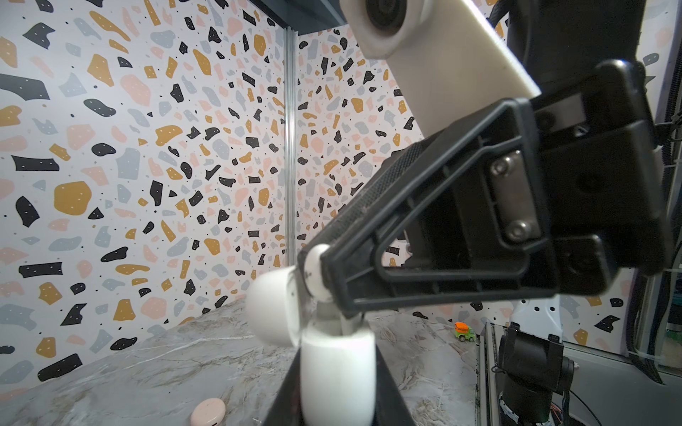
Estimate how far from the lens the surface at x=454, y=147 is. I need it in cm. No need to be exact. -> 7 centimetres.
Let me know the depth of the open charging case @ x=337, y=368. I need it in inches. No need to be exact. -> 2 inches.
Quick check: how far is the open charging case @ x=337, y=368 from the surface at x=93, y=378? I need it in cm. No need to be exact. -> 67 centimetres.
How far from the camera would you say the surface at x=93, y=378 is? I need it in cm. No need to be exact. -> 46 centimetres.
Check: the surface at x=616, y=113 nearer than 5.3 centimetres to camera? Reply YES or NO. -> NO.
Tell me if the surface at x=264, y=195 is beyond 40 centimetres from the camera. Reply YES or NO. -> YES.
